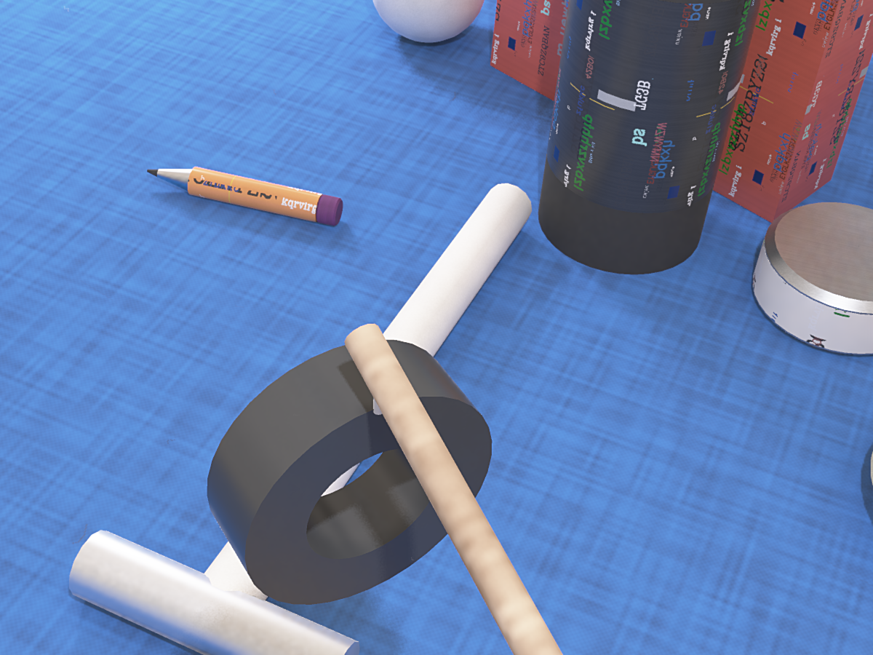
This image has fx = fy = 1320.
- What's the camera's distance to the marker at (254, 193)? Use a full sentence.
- Relative to the camera, the marker at (254, 193) sits at a depth of 688 mm.
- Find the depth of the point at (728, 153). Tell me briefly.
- The point at (728, 153) sits 717 mm from the camera.
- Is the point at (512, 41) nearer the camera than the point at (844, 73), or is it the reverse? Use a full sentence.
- Between the point at (512, 41) and the point at (844, 73), the one closer to the camera is the point at (844, 73).
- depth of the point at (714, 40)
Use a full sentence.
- From where the picture was taken, the point at (714, 40) is about 590 mm away.
